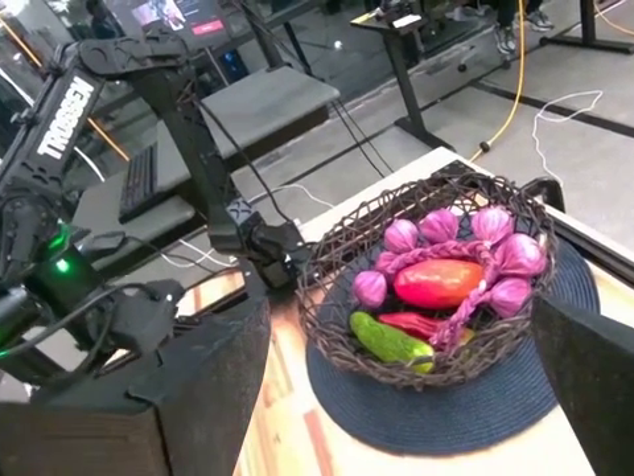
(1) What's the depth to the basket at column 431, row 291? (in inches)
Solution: The basket at column 431, row 291 sits about 19.5 inches away.
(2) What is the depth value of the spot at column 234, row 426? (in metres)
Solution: 0.086 metres or so.
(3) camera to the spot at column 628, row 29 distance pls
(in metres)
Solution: Somewhere near 2.695 metres.
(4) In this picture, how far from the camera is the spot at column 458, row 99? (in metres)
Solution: 2.960 metres or so.
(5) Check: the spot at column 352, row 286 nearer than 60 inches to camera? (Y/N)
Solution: Y
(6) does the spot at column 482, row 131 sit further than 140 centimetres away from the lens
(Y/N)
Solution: Y
